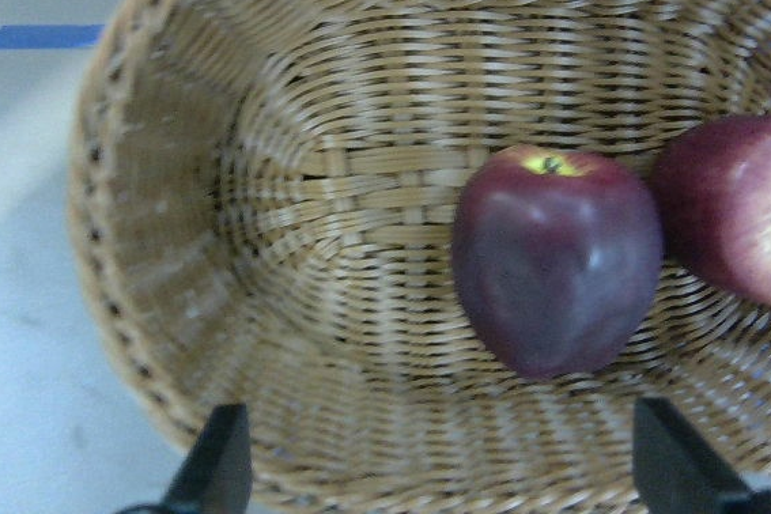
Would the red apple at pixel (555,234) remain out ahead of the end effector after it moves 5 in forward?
no
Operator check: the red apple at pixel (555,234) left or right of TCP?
right
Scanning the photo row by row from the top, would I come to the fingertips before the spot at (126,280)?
no
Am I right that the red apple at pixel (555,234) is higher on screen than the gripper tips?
yes
